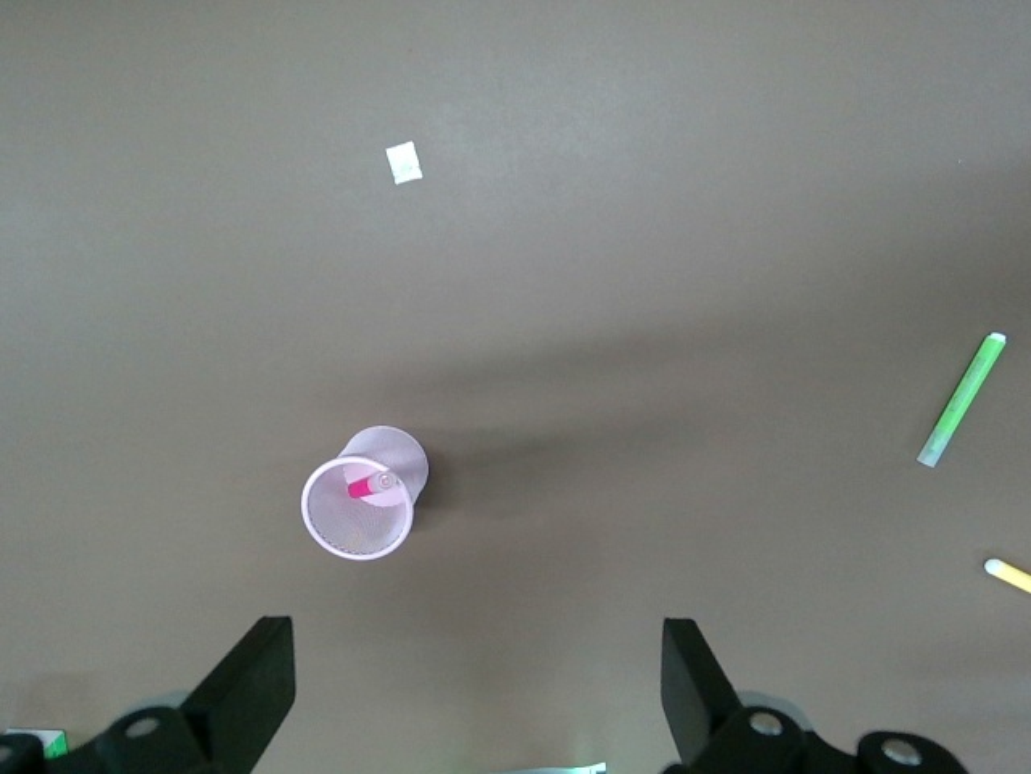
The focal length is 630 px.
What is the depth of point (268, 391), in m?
0.582
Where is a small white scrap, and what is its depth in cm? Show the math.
Position in the image: (405, 162)
Opposite edges: (398, 143), (409, 181)
Apparent span = sqrt((409 - 398)^2 + (181 - 143)^2) = 40 px
Actual span: about 3.1 cm
Distance from the camera = focal length * actual span / apparent span = 630 * 3.1 / 40 = 48.8 cm
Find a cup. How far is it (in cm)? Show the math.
Position in the image: (331, 523)
Opposite edges: (319, 542), (422, 449)
Apparent span = sqrt((422 - 319)^2 + (542 - 449)^2) = 139 px
Actual span: about 12.3 cm
Distance from the camera = focal length * actual span / apparent span = 630 * 12.3 / 139 = 55.7 cm
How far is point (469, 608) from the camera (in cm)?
63.8
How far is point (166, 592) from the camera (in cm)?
64.0
